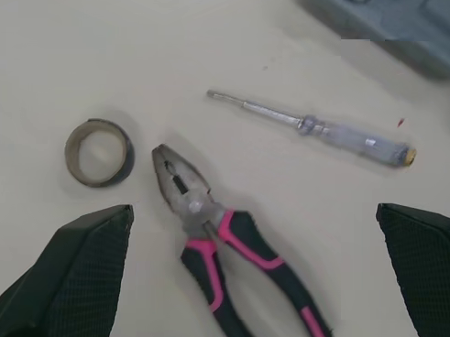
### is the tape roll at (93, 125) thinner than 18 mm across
nope

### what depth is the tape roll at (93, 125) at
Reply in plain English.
The estimated depth of the tape roll at (93, 125) from the camera is 21.8 cm.

